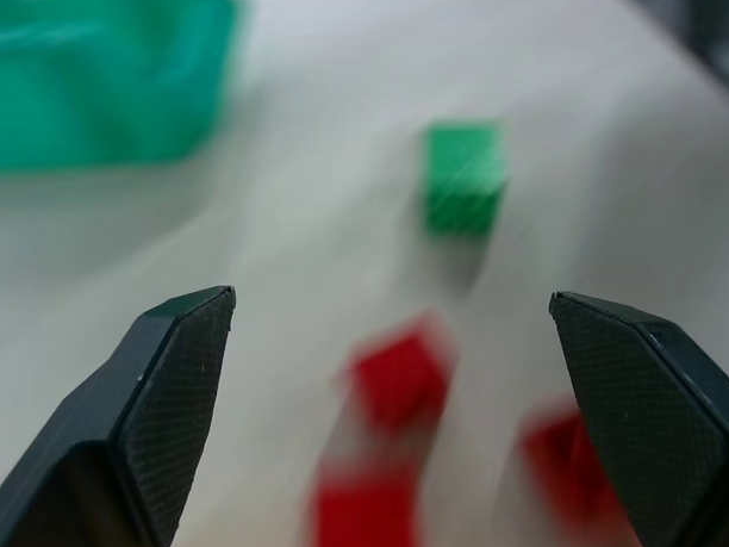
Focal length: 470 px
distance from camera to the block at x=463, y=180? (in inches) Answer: 8.0 inches.
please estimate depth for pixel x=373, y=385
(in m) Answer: 0.158 meters.
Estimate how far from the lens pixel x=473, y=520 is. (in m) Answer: 0.134 meters.
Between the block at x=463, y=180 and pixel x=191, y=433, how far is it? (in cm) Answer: 16.1 centimeters.
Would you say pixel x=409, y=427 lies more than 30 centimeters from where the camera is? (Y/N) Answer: N.
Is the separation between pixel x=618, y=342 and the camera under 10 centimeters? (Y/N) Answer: Y.
